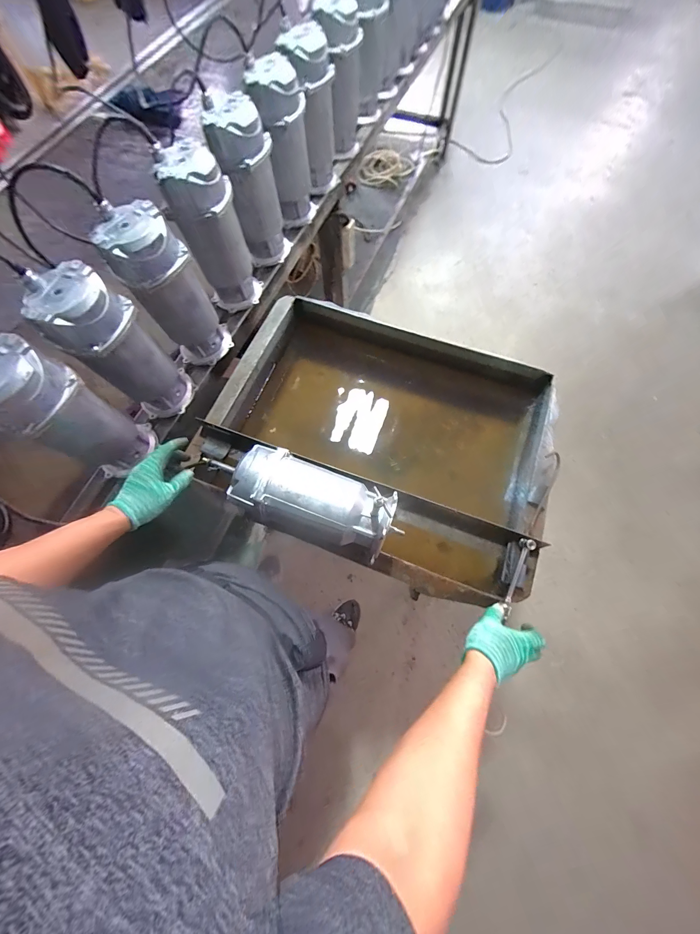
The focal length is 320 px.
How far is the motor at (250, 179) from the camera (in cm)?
78.2
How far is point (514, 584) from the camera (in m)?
0.579
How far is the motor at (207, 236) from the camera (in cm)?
73.3
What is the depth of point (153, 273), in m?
0.618
